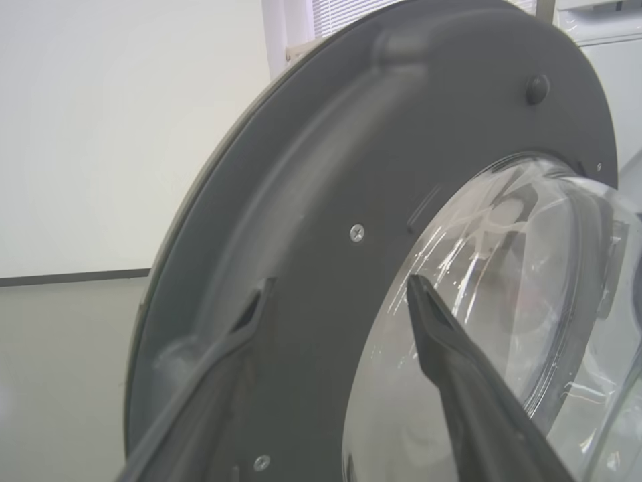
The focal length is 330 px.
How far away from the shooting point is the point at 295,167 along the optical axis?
0.11 m

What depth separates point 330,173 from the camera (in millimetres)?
110

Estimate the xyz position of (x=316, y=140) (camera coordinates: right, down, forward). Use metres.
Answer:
(-0.001, -0.035, 0.113)

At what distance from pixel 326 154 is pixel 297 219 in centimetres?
2.5

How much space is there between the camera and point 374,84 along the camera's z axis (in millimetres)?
117

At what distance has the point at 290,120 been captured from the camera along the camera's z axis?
11.4cm

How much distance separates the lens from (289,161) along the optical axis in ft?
0.37

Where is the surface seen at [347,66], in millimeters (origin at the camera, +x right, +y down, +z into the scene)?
(10, -64, 116)

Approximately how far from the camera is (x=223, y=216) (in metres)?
0.11

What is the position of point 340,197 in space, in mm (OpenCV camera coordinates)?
(7, -15, 113)

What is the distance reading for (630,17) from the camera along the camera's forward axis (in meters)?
0.28

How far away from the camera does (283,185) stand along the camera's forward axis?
0.11m

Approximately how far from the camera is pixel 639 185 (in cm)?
31.9
